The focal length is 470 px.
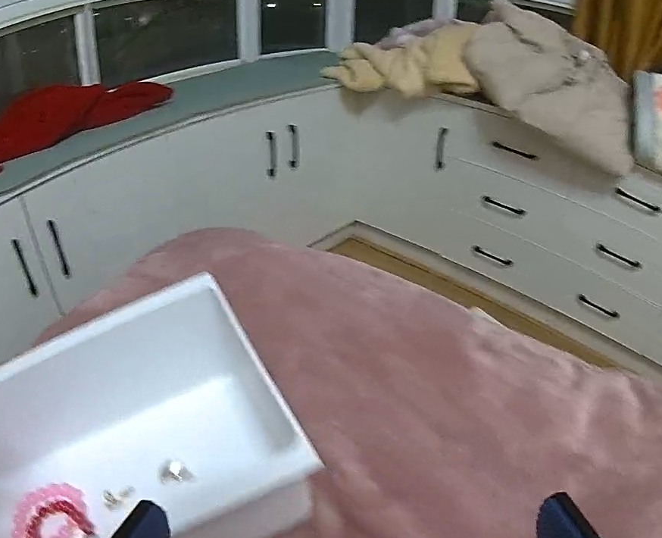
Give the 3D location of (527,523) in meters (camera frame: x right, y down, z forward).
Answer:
(0.138, 0.172, 0.267)

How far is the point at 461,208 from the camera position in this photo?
4.711 feet

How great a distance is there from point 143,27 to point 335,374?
164.3 centimetres

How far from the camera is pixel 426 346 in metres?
0.403

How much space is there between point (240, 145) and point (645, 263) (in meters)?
1.138

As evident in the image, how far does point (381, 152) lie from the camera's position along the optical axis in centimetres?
154.1

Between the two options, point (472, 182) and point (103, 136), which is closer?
point (103, 136)

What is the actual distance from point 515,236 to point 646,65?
75.9 centimetres

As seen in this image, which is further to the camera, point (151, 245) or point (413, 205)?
point (413, 205)

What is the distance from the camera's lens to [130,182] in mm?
990

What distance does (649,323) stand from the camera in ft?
3.665

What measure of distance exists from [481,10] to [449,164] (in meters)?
0.873

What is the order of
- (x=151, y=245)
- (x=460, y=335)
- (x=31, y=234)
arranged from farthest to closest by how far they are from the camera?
(x=151, y=245), (x=31, y=234), (x=460, y=335)

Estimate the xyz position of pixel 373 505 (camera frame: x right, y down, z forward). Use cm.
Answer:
(3.0, 16.5, 29.5)

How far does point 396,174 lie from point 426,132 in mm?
199

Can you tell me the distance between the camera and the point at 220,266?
513mm

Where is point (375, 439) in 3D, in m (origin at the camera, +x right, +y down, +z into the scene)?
(0.034, 0.129, 0.336)

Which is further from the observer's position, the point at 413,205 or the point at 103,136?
the point at 413,205

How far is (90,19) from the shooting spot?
1.286 m

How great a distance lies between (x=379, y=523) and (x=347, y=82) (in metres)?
1.338

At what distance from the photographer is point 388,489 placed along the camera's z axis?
0.304 meters

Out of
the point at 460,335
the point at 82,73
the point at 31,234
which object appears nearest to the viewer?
the point at 460,335

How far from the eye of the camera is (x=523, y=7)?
5.007ft
